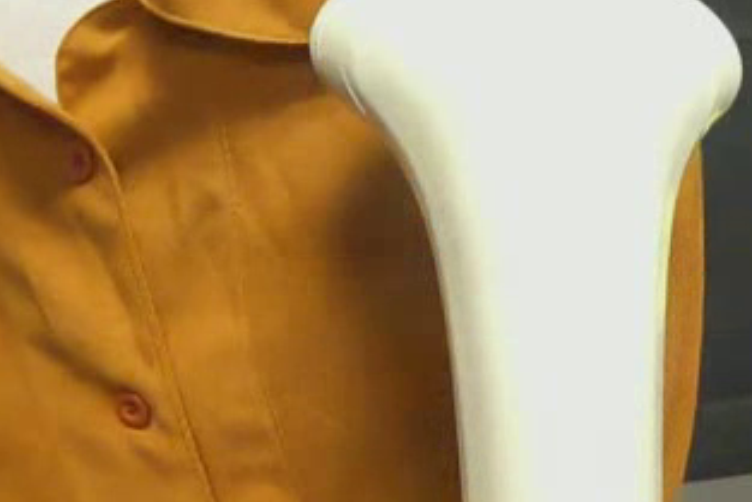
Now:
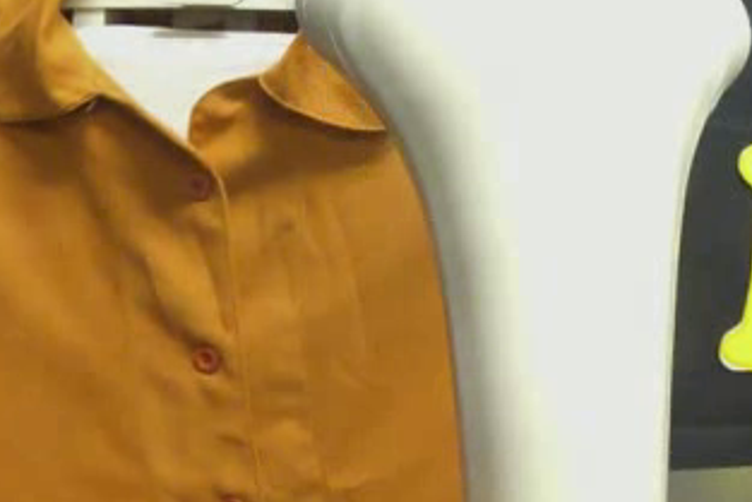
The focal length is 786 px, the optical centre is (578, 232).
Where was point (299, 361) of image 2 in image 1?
[259, 401]
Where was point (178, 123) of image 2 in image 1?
[42, 77]
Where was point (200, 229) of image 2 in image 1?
[91, 223]
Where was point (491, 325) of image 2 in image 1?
moved
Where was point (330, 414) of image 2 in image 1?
[317, 471]
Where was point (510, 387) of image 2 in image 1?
moved
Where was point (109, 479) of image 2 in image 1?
out of view
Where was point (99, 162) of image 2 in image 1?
out of view
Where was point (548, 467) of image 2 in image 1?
moved
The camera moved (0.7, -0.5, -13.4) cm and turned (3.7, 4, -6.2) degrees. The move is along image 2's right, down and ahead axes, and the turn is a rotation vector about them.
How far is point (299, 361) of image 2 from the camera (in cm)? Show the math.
Same point in image 1: (259, 401)
Lens distortion: too large to triangulate
Depth by eye ≈ 36.2 cm
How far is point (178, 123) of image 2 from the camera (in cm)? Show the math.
Same point in image 1: (42, 77)
Lens distortion: too large to triangulate
Depth by eye ≈ 33.1 cm
